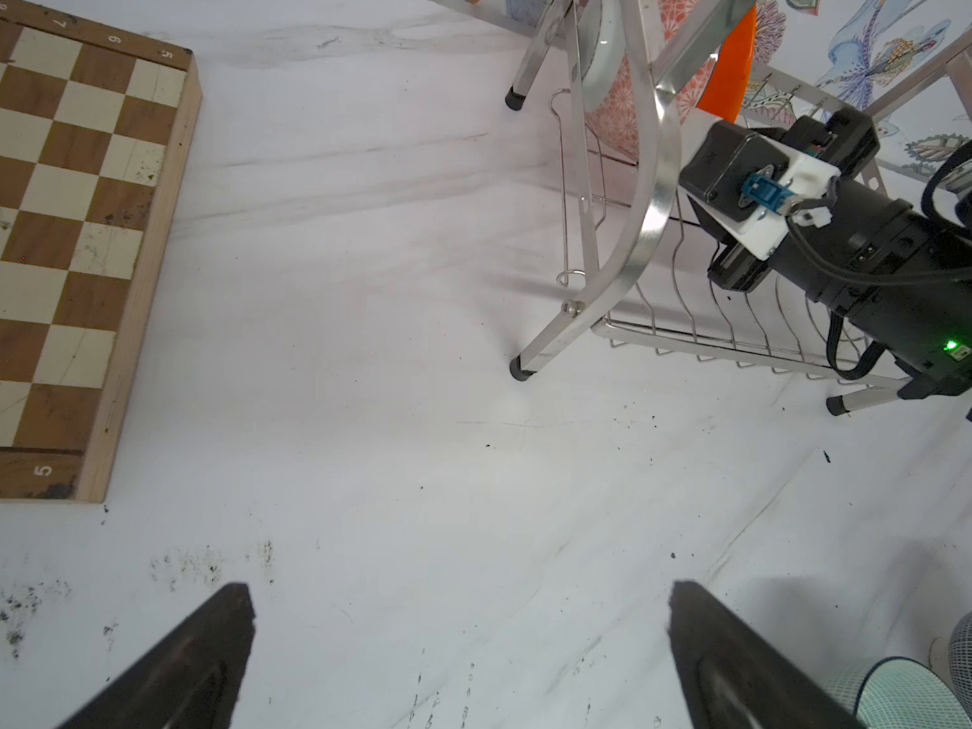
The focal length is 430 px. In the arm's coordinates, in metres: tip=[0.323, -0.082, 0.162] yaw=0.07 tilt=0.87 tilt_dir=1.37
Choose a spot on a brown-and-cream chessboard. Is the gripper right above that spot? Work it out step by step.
Brown-and-cream chessboard: at (0, 244)
Spot straight below the gripper: (374, 568)
Gap right in the picture ~ -0.182 m
Gap up in the picture ~ 0.131 m
Picture right, in the arm's axes = (cos(yaw), sin(yaw)) = (cos(0.07), sin(0.07)) = (0.998, 0.070)
Picture up, in the arm's axes = (-sin(yaw), cos(yaw)) = (-0.070, 0.998)
Move = gap right * picture right + gap up * picture up = -0.182 * (0.998, 0.070) + 0.131 * (-0.070, 0.998) = (-0.191, 0.118) m
Target = tip + move = (0.323, -0.082) + (-0.191, 0.118) = (0.132, 0.036) m
Distance to move = sqrt((-0.191)**2 + 0.118**2) = 0.225 m
Lined up (within 0.02 m)? 0.225 >= 0.02, so no
